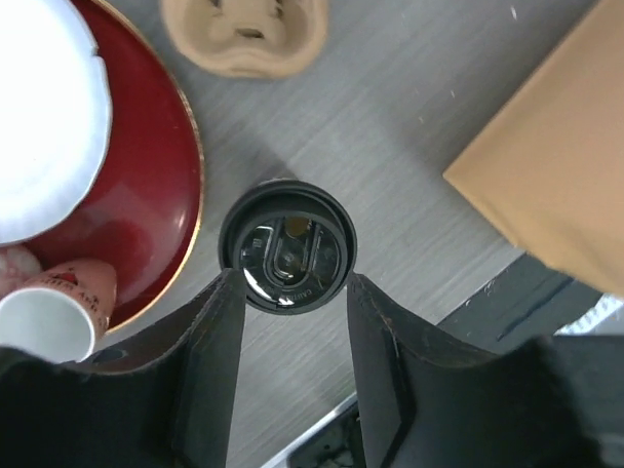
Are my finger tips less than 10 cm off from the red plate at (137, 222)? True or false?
false

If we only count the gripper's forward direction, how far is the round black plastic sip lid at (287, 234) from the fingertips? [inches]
2.8 in

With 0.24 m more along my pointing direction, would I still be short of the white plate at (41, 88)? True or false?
false

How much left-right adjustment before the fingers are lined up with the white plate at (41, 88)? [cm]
left by 18.8 cm

